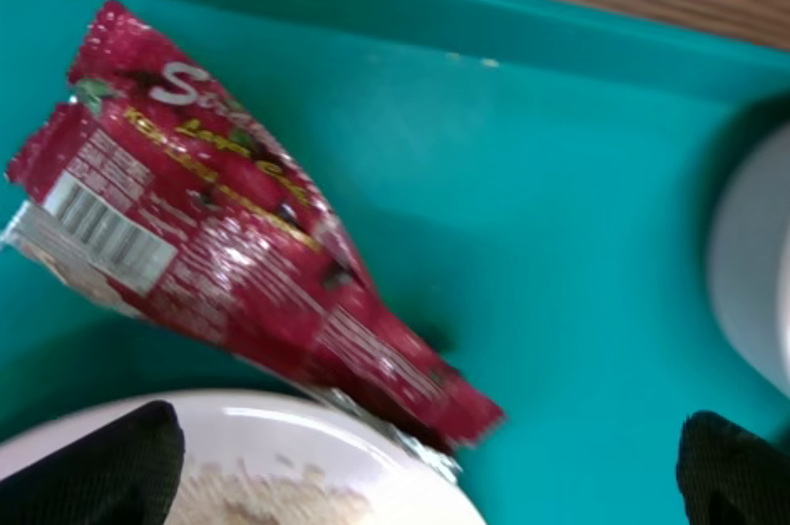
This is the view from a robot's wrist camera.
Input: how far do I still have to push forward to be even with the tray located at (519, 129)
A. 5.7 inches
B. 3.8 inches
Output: B
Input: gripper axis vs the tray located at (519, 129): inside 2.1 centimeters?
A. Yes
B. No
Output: B
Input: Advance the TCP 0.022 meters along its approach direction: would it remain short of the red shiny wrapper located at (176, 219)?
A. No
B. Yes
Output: B
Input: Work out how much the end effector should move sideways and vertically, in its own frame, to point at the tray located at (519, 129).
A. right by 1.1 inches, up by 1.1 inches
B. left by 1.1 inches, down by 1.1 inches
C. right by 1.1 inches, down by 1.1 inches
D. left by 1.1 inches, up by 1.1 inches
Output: A
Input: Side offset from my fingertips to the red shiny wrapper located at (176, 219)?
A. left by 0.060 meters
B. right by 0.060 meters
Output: A
